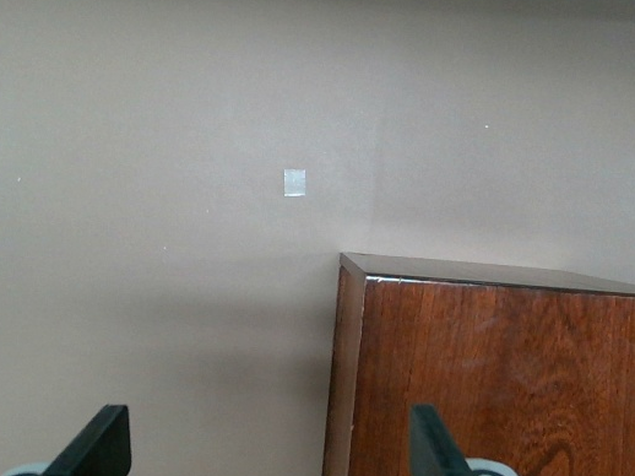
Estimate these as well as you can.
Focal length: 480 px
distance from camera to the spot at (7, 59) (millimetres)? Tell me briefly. Somewhere near 521 millimeters.
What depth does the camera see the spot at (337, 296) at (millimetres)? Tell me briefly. I'd estimate 537 millimeters.
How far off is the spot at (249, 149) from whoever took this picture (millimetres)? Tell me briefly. 541 millimeters.
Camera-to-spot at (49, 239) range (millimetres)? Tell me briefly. Somewhere near 533 millimeters.
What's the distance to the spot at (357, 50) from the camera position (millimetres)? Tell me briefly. The spot at (357, 50) sits about 542 millimeters away.
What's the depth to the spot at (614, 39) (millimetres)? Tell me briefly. Maybe 558 millimeters.
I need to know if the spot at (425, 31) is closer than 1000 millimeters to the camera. yep
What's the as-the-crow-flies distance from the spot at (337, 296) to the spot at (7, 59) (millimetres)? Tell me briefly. Just about 459 millimeters.
